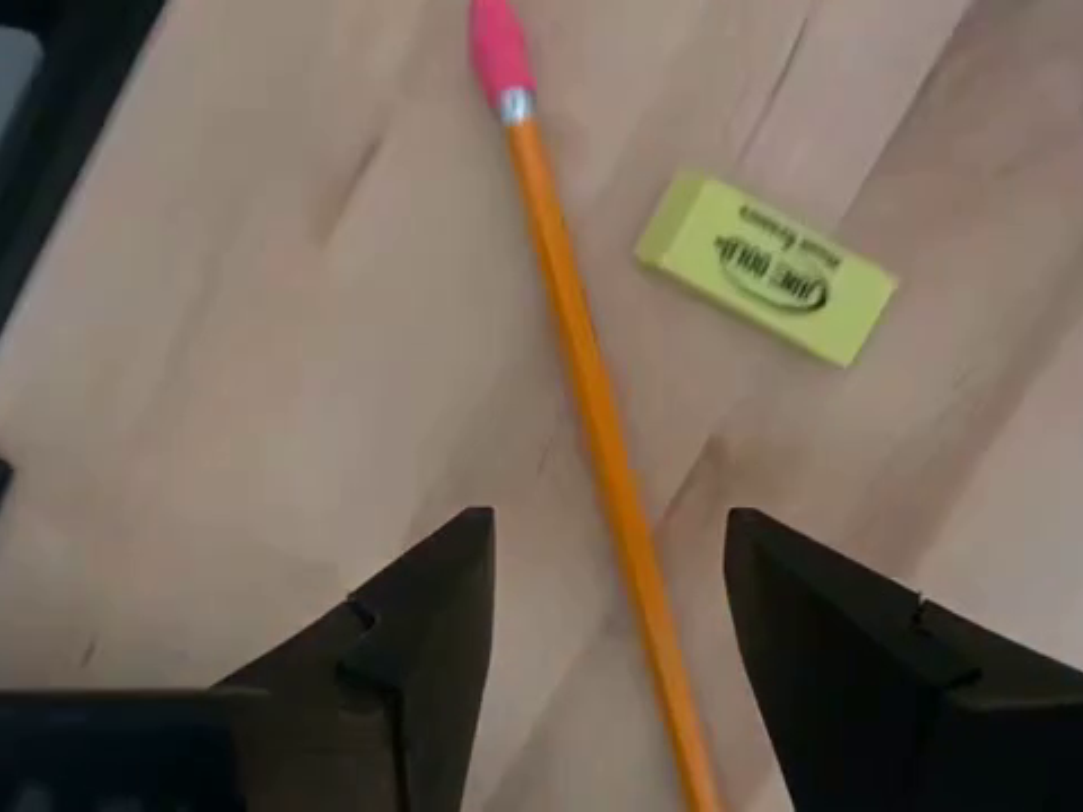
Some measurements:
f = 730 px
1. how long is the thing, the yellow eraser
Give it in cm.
Around 4.9cm
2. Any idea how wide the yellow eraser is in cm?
Around 2.2cm
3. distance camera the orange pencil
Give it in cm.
Around 15.2cm
